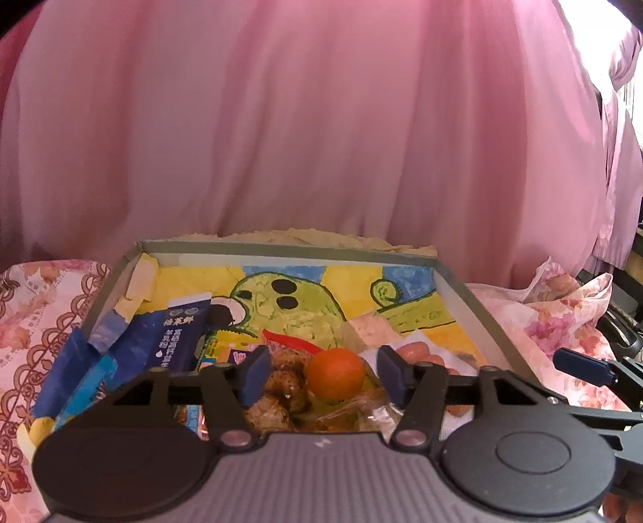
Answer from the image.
What is the depth value of the point at x=82, y=342 in millimetres? 153
How far away does the sausage pack at pixel x=418, y=350 sit from the point where this was shot in millimetres? 188
Depth check: which is nearer the camera, the dark blue packet at pixel x=169, y=338 or the box at pixel x=462, y=288? dark blue packet
How far is it from the sausage pack at pixel x=418, y=350 over to the box at pixel x=462, y=288 in millimetres? 153
